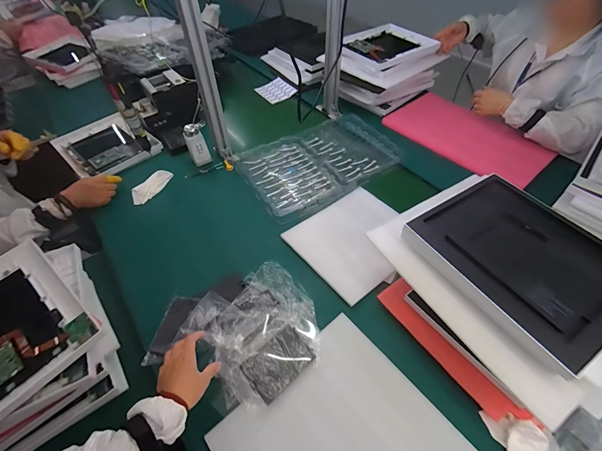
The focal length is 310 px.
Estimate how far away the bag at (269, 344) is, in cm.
60.0
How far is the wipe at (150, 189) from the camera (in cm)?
91.0
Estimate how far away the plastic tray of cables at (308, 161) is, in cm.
92.1
